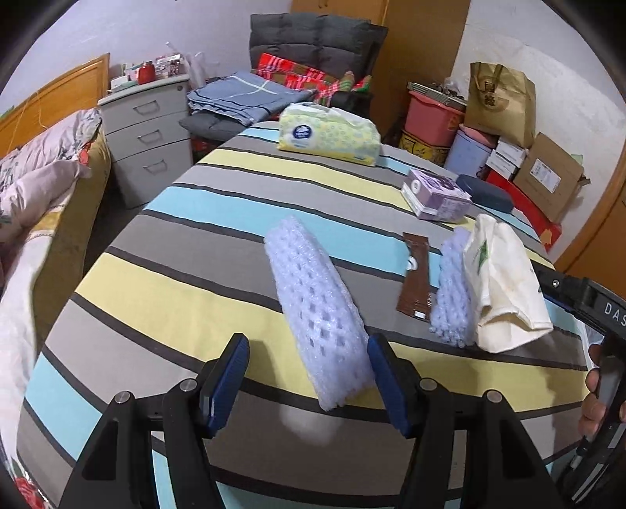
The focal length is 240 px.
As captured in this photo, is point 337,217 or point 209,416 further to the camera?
point 337,217

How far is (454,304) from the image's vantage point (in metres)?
0.15

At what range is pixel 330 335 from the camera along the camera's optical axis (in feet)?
0.36

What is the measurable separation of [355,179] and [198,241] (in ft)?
0.62

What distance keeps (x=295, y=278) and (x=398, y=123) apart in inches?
43.29

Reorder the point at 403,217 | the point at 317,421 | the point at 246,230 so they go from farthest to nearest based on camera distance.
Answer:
the point at 403,217 > the point at 246,230 > the point at 317,421

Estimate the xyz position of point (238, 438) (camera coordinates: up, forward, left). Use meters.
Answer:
(-0.079, 0.093, 0.035)

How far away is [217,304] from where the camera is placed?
5.46 inches

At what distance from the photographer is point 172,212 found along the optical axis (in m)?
0.19

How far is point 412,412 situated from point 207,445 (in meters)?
0.10

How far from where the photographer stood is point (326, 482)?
0.09m

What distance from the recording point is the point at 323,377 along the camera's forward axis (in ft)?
0.34

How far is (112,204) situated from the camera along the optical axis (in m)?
0.87

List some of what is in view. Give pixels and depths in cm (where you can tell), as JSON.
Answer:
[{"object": "purple tissue box", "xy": [438, 194], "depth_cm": 21.3}, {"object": "cream cloth bag", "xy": [505, 286], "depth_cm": 10.7}, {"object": "yellow tissue pack", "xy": [329, 133], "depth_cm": 26.3}, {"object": "brown sachet", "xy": [416, 282], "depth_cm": 16.7}, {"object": "striped tablecloth", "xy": [164, 298], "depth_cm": 13.4}, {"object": "bed", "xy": [35, 204]}]

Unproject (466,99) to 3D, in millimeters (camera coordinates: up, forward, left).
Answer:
(767, 674, -684)

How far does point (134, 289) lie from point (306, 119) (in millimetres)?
263

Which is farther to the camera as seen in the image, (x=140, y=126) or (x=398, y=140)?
(x=398, y=140)

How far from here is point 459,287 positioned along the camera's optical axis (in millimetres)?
156
